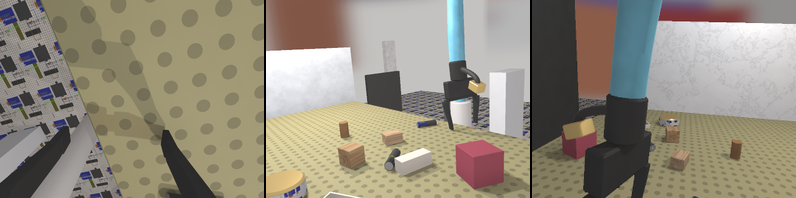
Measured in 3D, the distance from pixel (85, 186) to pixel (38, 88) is 927 mm.
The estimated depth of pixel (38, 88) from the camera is 1082 mm.
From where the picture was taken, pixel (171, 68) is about 127 mm away.
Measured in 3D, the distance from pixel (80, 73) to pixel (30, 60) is 1110 mm.
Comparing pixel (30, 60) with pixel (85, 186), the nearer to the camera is pixel (30, 60).
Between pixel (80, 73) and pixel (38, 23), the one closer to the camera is pixel (80, 73).
